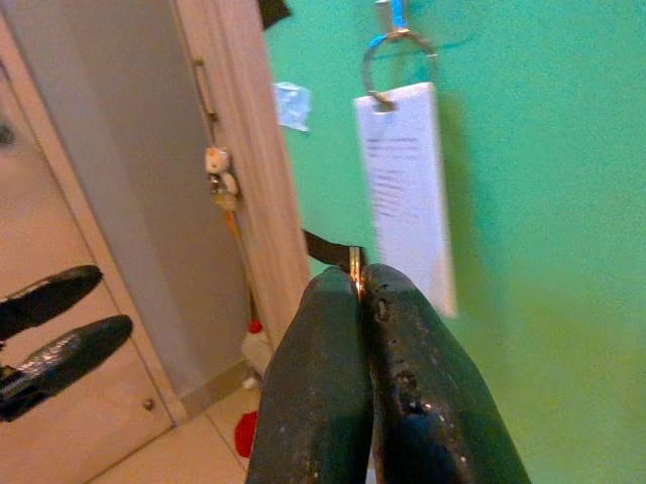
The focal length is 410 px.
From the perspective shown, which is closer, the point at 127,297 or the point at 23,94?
the point at 23,94

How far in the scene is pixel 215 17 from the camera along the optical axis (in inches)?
22.32

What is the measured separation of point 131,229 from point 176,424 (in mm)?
629

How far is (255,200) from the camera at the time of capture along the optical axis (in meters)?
0.717

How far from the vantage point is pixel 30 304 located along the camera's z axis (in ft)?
0.822

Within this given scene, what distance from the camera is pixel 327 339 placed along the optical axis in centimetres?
6.4

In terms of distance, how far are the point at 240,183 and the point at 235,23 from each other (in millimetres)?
282

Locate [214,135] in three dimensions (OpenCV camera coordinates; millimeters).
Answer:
(-201, -189, 739)

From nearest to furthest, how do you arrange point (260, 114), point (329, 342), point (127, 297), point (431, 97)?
point (329, 342) → point (431, 97) → point (260, 114) → point (127, 297)

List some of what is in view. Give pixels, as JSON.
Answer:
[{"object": "keys", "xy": [356, 273]}, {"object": "metal ring", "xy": [399, 45]}]

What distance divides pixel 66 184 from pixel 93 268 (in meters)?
0.711

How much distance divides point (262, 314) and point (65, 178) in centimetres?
51.2

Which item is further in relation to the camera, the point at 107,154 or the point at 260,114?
the point at 107,154

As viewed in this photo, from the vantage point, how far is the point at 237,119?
0.646m

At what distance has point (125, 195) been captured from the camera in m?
0.923

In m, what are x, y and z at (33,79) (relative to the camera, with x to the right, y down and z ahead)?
(-0.565, -0.311, 0.781)

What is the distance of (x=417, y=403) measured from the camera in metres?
0.058

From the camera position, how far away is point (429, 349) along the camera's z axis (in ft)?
0.209
